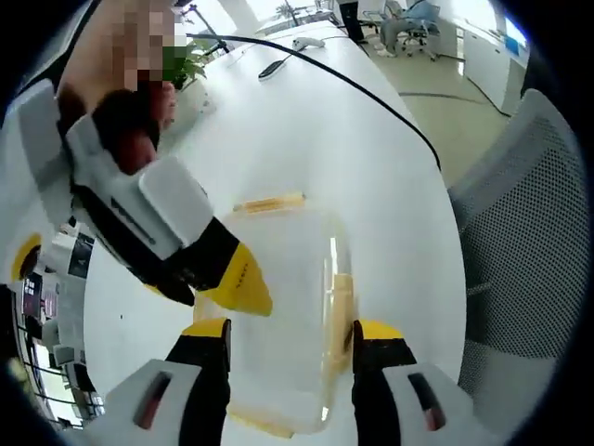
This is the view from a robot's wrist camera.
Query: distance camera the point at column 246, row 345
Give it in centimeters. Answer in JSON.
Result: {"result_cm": 18.6}
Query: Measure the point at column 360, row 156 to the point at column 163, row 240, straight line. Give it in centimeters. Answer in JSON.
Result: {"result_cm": 23.4}
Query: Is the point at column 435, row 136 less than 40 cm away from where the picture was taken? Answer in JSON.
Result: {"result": false}
